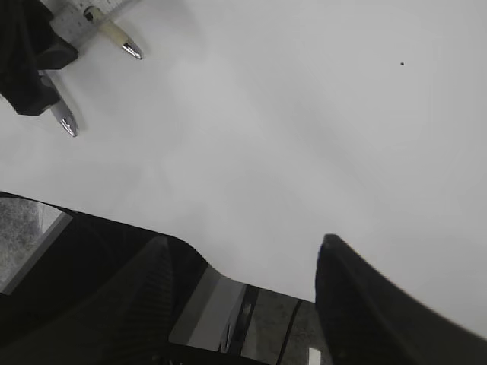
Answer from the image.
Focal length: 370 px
how far up or down should you move the gripper, in its own frame, to line up on the pen at pixel (x=93, y=14)? In mm, please. -> 61 millimetres up.
How much further along its pointing direction must the tool tip go to reach the level of the pen at pixel (x=93, y=14)? In mm, please. -> Approximately 225 millimetres.
Does reaching the pen at pixel (x=93, y=14) mean moving the hand left or right? -> Left.
